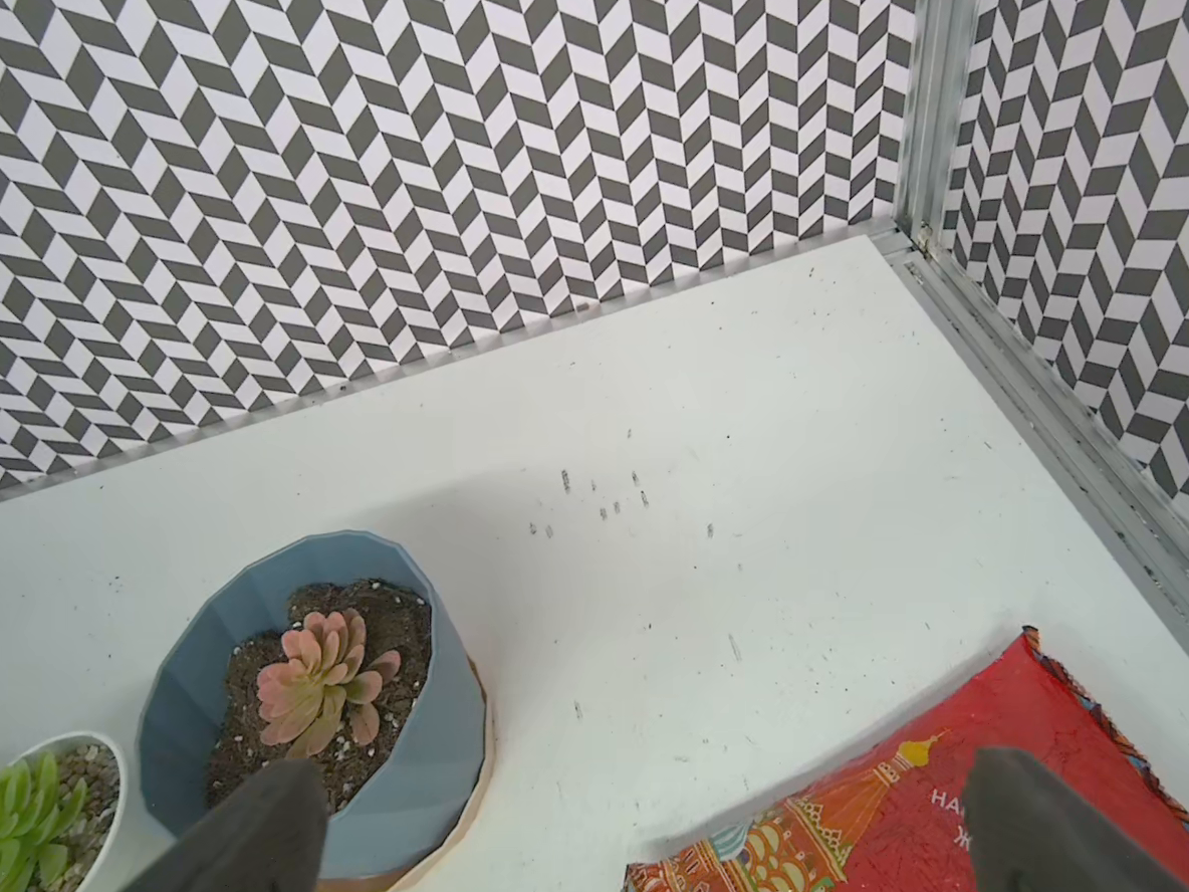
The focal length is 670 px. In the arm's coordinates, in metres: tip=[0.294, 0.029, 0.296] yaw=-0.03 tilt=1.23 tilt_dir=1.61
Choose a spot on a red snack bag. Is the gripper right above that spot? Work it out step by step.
Red snack bag: pixel (844, 881)
Going straight down, the gripper lands: below the image
Gap right in the image ≈ 0.056 m
Gap up in the image ≈ 0.028 m
Image right, in the arm's axes = (cos(yaw), sin(yaw)) = (cos(-0.03), sin(-0.03)) = (1.000, -0.030)
Image up, in the arm's axes = (-sin(yaw), cos(yaw)) = (0.030, 1.000)
Move = gap right × image right + gap up × image up = 0.056 × (1.000, -0.030) + 0.028 × (0.030, 1.000) = (0.057, 0.026) m
New position = tip + move = (0.294, 0.029) + (0.057, 0.026) = (0.351, 0.055) m
Length of the move = √(0.057² + 0.026²) = 0.063 m
Lined up (within 0.02 m)? 0.063 ≥ 0.02, so no
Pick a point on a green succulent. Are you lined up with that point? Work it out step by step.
Green succulent: pixel (0, 848)
Going straight down, the gripper lands: below the image
Gap right in the image ≈ -0.300 m
Gap up in the image ≈ 0.037 m
Image right, in the arm's axes = (cos(yaw), sin(yaw)) = (cos(-0.03), sin(-0.03)) = (1.000, -0.030)
Image up, in the arm's axes = (-sin(yaw), cos(yaw)) = (0.030, 1.000)
Move = gap right × image right + gap up × image up = -0.300 × (1.000, -0.030) + 0.037 × (0.030, 1.000) = (-0.299, 0.046) m
New position = tip + move = (0.294, 0.029) + (-0.299, 0.046) = (-0.005, 0.075) m
Length of the move = √((-0.299)² + 0.046²) = 0.303 m
Lined up (within 0.02 m)? 0.303 ≥ 0.02, so no
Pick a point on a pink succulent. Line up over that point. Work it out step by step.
Pink succulent: pixel (321, 676)
Going straight down, the gripper lands: below the image
Gap right in the image ≈ -0.157 m
Gap up in the image ≈ 0.090 m
Image right, in the arm's axes = (cos(yaw), sin(yaw)) = (cos(-0.03), sin(-0.03)) = (1.000, -0.030)
Image up, in the arm's axes = (-sin(yaw), cos(yaw)) = (0.030, 1.000)
Move = gap right × image right + gap up × image up = -0.157 × (1.000, -0.030) + 0.090 × (0.030, 1.000) = (-0.154, 0.095) m
New position = tip + move = (0.294, 0.029) + (-0.154, 0.095) = (0.140, 0.124) m
Length of the move = √((-0.154)² + 0.095²) = 0.181 m
Lined up already (within 0.02 m)? 0.181 ≥ 0.02, so no
